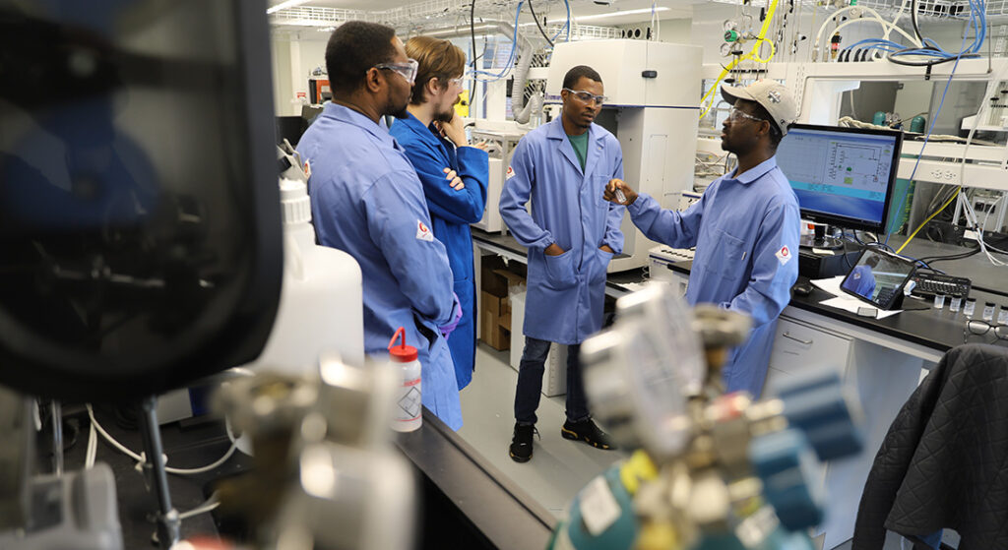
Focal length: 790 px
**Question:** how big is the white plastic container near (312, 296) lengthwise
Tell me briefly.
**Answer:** 0.35 m.

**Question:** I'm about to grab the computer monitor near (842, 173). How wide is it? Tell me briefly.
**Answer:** Maybe 0.52 m.

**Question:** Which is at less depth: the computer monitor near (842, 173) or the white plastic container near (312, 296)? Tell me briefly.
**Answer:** It looks like the white plastic container is nearer.

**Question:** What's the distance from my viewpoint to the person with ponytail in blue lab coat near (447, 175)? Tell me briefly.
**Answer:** I'd say 2.87 m.

